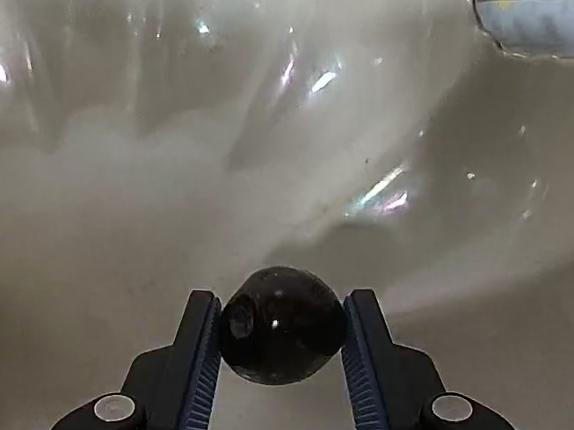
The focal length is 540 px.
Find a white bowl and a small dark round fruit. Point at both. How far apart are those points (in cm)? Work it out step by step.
White bowl: at (178, 99), depth ≈ 17.9 cm
Small dark round fruit: at (285, 322), depth ≈ 10.8 cm
Difference in the image plane ≈ 6.4 cm
Depth difference = 17.9 - 10.8 = 7.1 cm
Total distance = √(difference in the image plane² + depth difference²) = √(6.4² + 7.1²) = 9.6 cm
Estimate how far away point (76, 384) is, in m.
0.14
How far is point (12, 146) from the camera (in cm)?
18.2
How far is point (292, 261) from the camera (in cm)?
15.5
